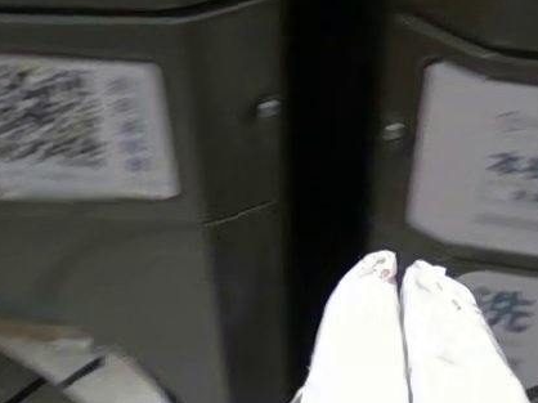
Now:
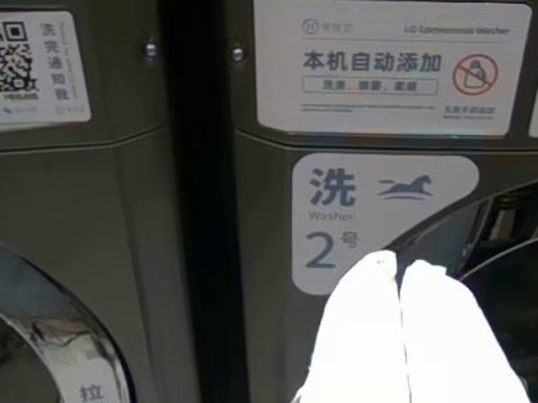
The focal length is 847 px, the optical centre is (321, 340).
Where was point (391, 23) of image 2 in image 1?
out of view
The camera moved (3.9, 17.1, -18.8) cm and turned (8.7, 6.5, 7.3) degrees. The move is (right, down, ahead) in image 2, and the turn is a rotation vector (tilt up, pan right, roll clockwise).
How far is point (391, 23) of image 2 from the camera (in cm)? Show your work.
In image 1: out of view, so can't triangulate
Depth by eye ≈ 58.3 cm
